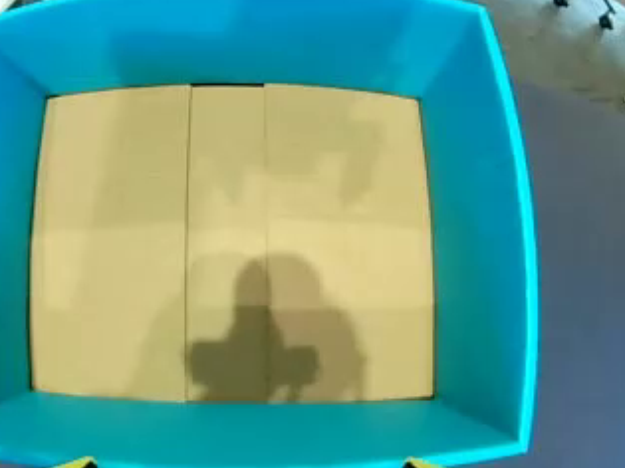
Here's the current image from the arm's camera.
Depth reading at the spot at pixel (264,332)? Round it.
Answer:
13 inches
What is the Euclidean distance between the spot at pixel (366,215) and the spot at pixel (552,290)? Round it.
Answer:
9 inches
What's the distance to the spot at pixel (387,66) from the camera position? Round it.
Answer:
13 inches
